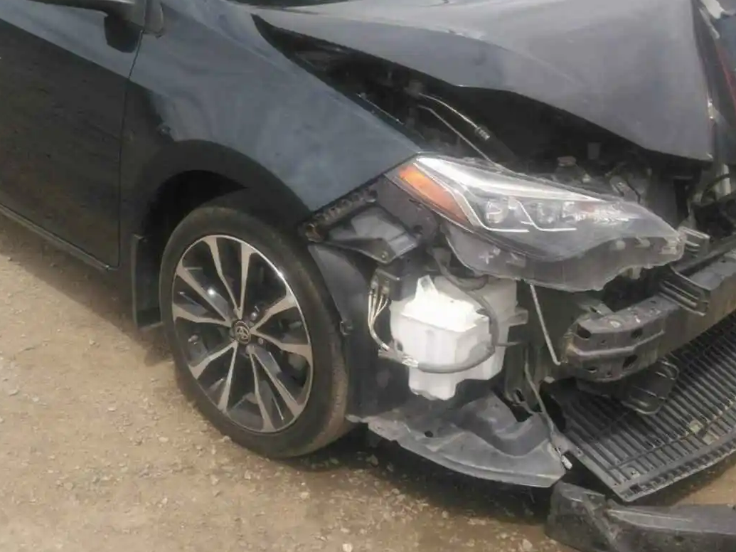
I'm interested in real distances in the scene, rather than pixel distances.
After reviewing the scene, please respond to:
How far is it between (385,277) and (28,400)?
4.46 ft

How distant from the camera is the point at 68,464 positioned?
304 cm

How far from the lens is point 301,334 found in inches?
109

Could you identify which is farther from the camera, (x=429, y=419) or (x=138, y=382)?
(x=138, y=382)

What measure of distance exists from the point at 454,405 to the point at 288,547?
0.56 metres

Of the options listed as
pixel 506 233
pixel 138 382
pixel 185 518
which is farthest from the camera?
pixel 138 382

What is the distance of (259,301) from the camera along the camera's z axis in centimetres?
288

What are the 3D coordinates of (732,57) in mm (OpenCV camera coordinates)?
(1141, -684, 3379)

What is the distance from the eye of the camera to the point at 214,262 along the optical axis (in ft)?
9.71

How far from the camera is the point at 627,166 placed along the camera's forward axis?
111 inches

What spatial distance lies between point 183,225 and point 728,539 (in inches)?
63.2

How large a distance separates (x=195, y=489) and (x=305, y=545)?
0.37 metres

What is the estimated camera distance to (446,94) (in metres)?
2.66

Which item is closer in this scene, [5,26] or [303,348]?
[303,348]

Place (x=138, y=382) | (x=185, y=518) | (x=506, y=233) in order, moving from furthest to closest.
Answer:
(x=138, y=382), (x=185, y=518), (x=506, y=233)

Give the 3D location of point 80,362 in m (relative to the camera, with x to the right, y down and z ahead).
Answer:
(-0.93, 0.28, 3.53)

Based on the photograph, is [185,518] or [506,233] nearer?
[506,233]

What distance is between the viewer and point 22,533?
2.78 meters

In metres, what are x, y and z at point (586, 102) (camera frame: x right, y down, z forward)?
(0.52, -0.42, 2.60)

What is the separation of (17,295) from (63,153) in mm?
808

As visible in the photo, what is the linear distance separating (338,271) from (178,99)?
698 mm

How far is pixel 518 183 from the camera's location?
2.50 metres

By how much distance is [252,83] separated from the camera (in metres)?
2.76
